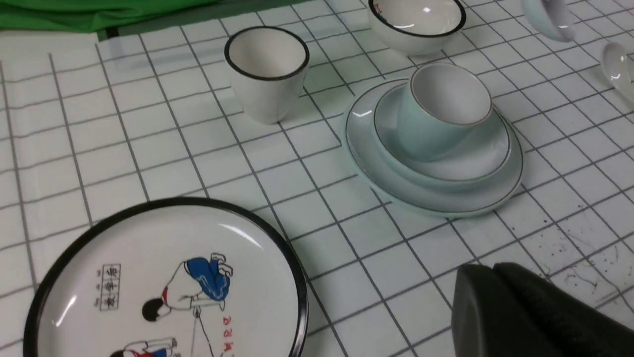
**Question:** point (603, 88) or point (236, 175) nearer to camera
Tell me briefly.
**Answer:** That would be point (236, 175).

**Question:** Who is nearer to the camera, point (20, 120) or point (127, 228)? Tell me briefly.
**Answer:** Point (127, 228) is the nearer one.

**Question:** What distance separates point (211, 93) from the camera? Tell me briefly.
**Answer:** Its depth is about 471 mm.

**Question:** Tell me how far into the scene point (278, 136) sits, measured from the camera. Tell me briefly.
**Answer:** That's 447 mm.

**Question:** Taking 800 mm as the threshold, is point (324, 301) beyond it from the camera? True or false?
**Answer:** False

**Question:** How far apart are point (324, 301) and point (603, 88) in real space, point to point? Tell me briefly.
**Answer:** Best guess: 448 mm.

